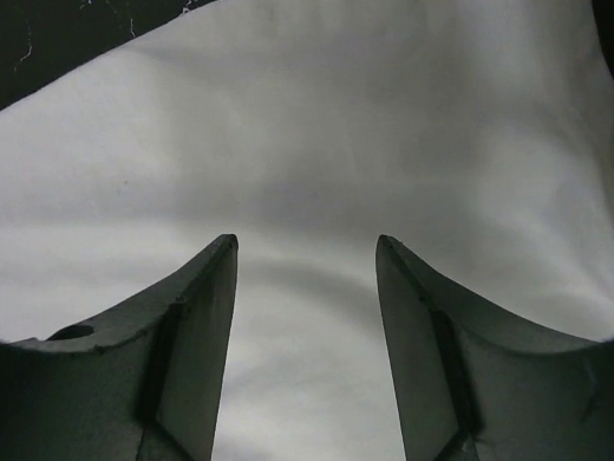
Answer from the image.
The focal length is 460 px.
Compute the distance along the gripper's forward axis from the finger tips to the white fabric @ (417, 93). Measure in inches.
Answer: 1.8
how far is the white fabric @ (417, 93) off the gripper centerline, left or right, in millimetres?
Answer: right 39
